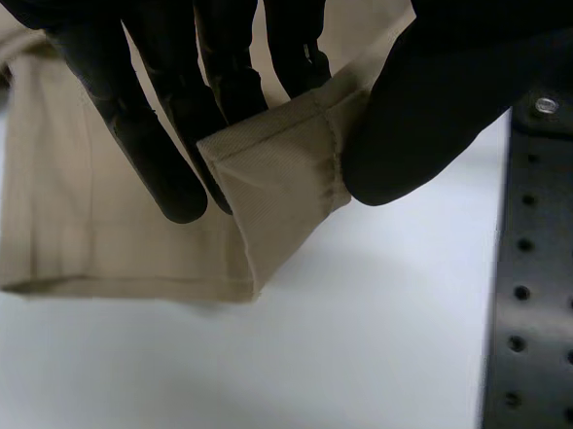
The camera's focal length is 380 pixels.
camera-to-pixel (x=321, y=344) distance: 298 millimetres
depth to pixel (x=16, y=330): 297 millimetres
depth at pixel (x=157, y=332): 300 millimetres
range to pixel (x=160, y=322): 303 millimetres
